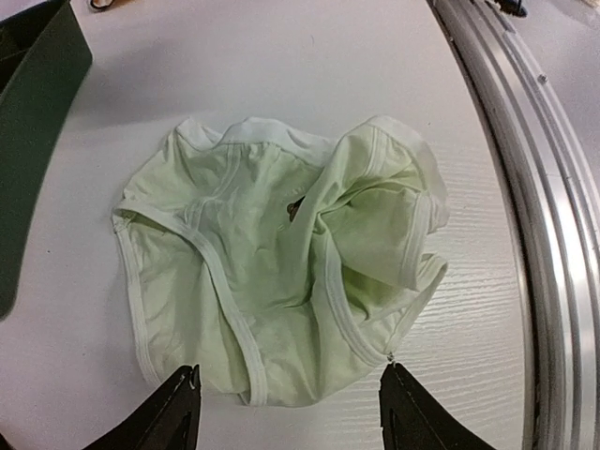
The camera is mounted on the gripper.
**Question:** Would the metal rail at 525,141 have to move leftward in the image to sit directly above or below the underwear at 282,272?
**Answer:** yes

**Question:** Suppose this picture is shown in a mirrored, selfie-style preview. Does the metal rail at 525,141 appear on the right or left side of the underwear at 282,272?
**Answer:** left

